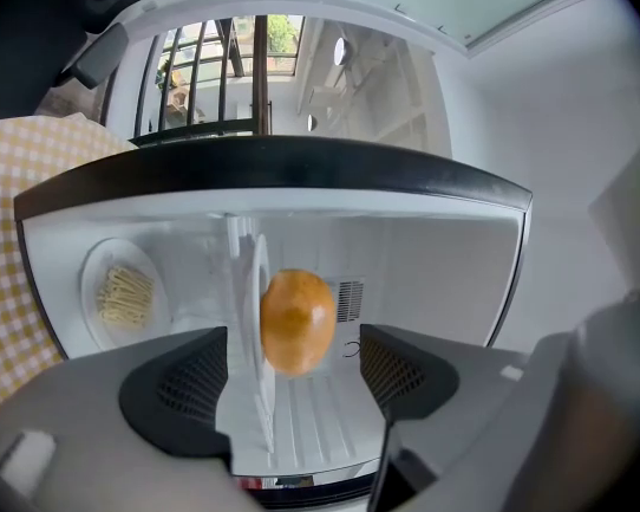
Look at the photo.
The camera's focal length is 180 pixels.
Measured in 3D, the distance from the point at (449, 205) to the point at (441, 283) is 155mm.
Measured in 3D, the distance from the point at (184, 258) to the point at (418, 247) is 358mm.
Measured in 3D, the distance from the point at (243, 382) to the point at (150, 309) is 261mm.
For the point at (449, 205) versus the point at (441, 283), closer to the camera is the point at (449, 205).
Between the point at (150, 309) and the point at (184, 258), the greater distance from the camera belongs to the point at (184, 258).
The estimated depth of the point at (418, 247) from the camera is 230mm.
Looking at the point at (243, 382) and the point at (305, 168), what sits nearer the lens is the point at (305, 168).
